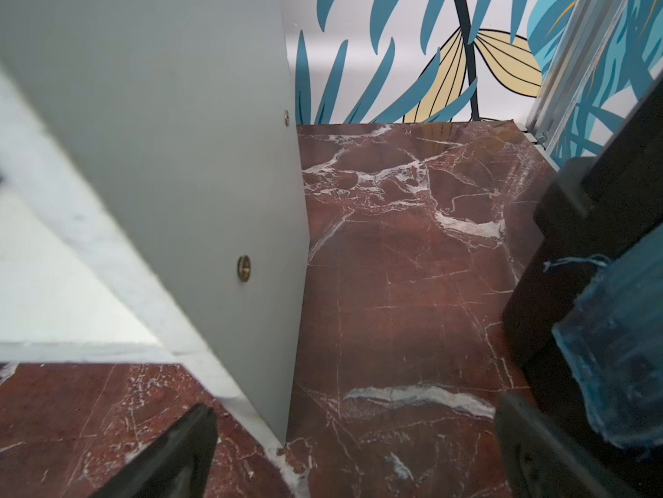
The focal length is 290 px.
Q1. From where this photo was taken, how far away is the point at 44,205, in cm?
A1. In this image, the depth of the point at 44,205 is roughly 5.2 centimeters.

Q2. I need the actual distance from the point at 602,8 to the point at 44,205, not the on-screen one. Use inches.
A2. The point at 602,8 and the point at 44,205 sit about 19.9 inches from each other.

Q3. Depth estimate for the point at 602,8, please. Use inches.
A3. The depth of the point at 602,8 is 11.9 inches.

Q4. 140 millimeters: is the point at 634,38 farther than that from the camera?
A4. Yes.

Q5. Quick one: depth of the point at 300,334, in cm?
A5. The point at 300,334 lies at roughly 21.0 centimeters from the camera.

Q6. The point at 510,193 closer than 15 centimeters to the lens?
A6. No.

